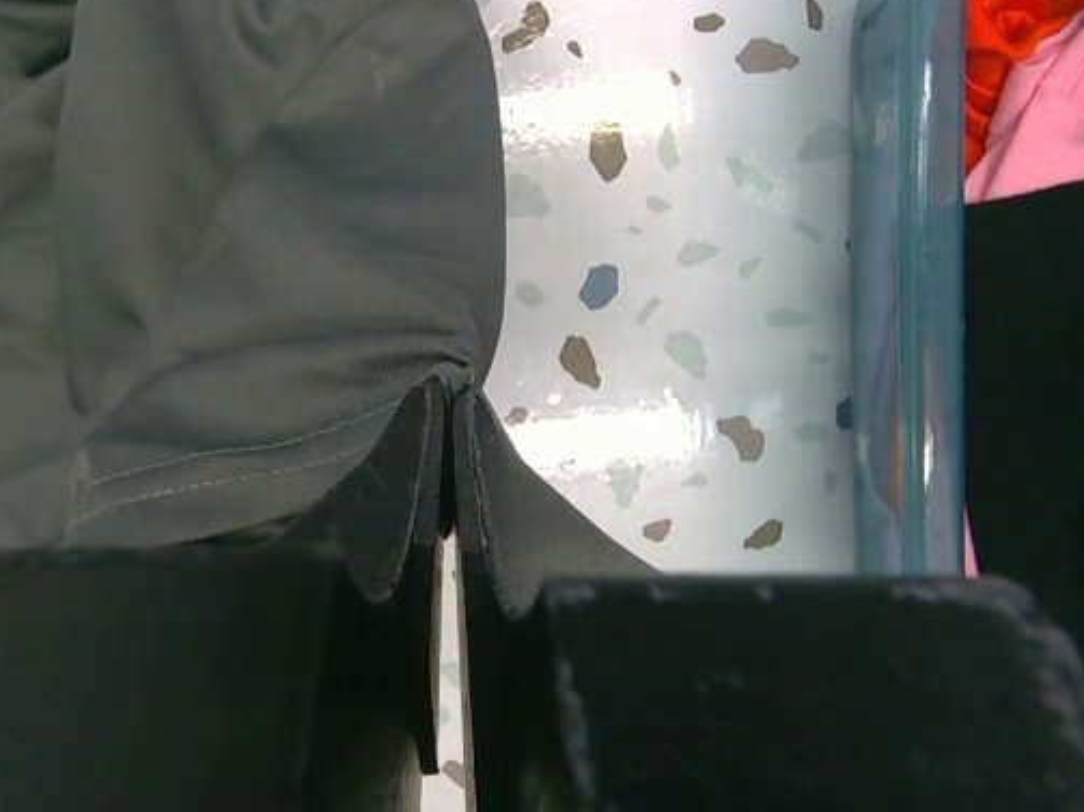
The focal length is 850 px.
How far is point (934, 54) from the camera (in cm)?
19.8
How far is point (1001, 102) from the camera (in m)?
0.239
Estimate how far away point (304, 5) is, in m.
0.226
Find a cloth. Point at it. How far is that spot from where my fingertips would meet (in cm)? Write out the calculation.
Where the fingertips would meet: at (448, 410), depth ≈ 14.9 cm
Cloth: at (1059, 128), depth ≈ 23.4 cm
Ahead = object depth - fingertip depth = 23.4 - 14.9 = 8.5 cm
Right of the fingertips ≈ 17.0 cm
Down from the fingertips ≈ -6.8 cm
Distance = sqrt(ahead^2 + right^2 + down^2) = sqrt(8.5^2 + 17.0^2 + (-6.8)^2) = 20.2 cm
